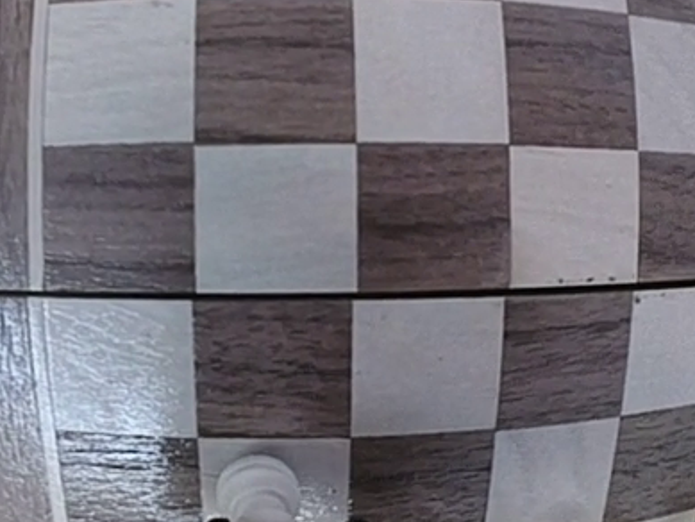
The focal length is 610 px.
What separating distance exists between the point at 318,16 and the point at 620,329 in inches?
3.55

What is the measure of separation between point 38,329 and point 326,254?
0.060 m

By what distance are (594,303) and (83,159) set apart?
10.7 cm

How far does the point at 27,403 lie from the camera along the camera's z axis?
112 millimetres

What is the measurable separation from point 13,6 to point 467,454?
132 mm

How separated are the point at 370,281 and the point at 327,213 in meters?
0.015

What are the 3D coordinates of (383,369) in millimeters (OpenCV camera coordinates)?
(7, 21, 118)

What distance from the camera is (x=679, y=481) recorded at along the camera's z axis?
0.130 meters

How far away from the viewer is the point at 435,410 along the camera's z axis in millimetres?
120

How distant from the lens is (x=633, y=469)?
5.03 inches

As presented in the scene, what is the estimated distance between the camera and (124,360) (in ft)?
0.370

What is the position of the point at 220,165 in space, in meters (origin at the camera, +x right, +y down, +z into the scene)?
(-0.024, -0.018, 0.111)

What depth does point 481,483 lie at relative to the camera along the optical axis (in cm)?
12.4

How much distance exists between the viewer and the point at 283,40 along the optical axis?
0.109m

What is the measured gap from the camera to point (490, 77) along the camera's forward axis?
0.114 m

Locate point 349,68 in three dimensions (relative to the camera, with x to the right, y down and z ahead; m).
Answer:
(0.001, -0.036, 0.111)

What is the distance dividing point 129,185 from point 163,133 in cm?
1.2

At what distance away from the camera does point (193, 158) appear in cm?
11.0
